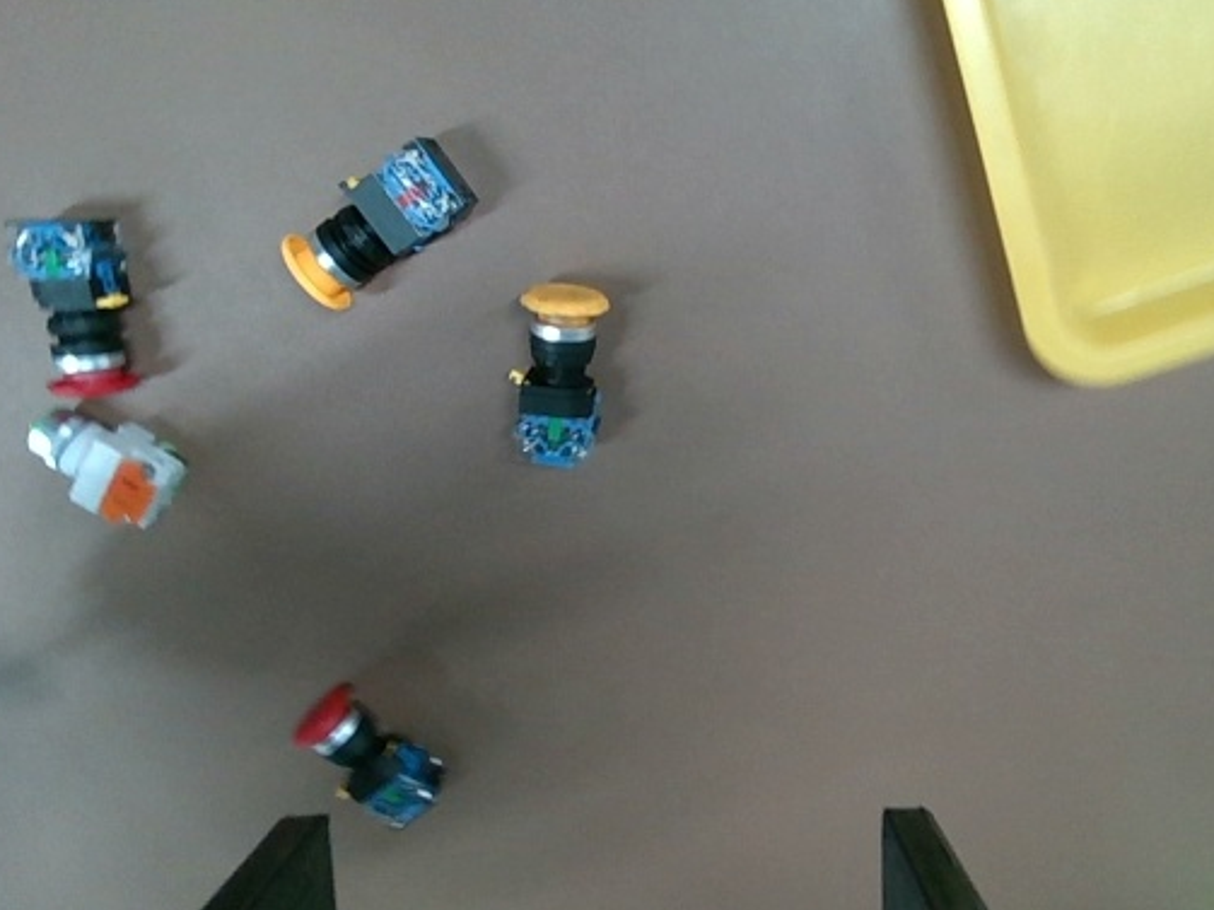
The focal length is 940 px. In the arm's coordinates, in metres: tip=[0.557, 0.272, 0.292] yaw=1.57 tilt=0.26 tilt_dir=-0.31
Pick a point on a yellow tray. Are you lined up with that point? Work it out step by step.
Yellow tray: at (1203, 80)
Where the gripper would land: (688, 394)
Gap right in the image ≈ 0.211 m
Gap up in the image ≈ 0.134 m
Image right, in the arm's axes = (cos(yaw), sin(yaw)) = (cos(1.57), sin(1.57)) = (0.001, 1.000)
Image up, in the arm's axes = (-sin(yaw), cos(yaw)) = (-1.000, 0.001)
Move = gap right × image right + gap up × image up = 0.211 × (0.001, 1.000) + 0.134 × (-1.000, 0.001) = (-0.134, 0.211) m
New position = tip + move = (0.557, 0.272) + (-0.134, 0.211) = (0.423, 0.483) m
Distance to move = √((-0.134)² + 0.211²) = 0.250 m
Lined up (within 0.02 m)? 0.250 ≥ 0.02, so no
